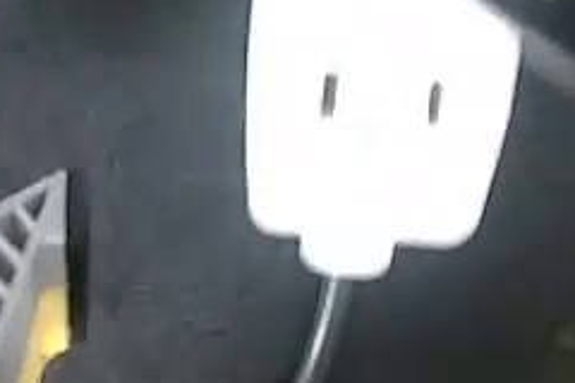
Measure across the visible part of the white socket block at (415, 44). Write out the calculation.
Physical span ≈ 3.0 cm
Endpoints: (250, 30), (517, 54)
Apparent span = √((517 - 250)² + (54 - 30)²) = 268 px
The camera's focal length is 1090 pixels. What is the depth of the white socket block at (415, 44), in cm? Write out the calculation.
Distance from the camera = focal length × physical span / apparent span = 1090 × 3.0 / 268 = 12.2 cm
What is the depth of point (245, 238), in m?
0.152
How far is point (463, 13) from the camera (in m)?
0.120
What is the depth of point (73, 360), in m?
0.158
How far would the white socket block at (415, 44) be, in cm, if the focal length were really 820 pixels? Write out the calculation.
Distance from the camera = focal length × physical span / apparent span = 820 × 3.0 / 268 = 9.2 cm
